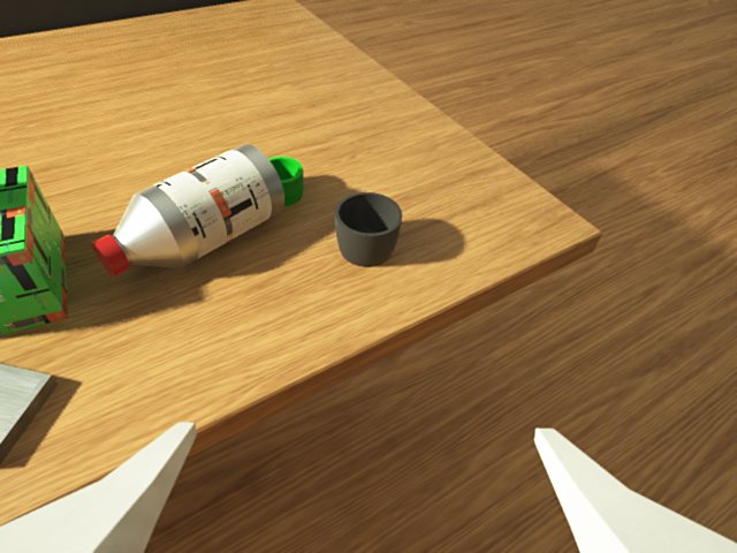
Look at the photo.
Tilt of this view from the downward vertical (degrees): 43
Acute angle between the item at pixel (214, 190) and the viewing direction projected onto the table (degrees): 40
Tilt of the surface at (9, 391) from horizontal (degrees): 0
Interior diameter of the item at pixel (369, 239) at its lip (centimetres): 5.1
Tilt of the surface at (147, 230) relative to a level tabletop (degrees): 51
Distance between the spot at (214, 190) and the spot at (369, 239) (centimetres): 13.0
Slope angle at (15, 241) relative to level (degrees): 0
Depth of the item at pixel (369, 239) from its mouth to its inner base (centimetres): 3.7
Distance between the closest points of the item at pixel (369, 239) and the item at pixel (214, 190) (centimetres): 5.0
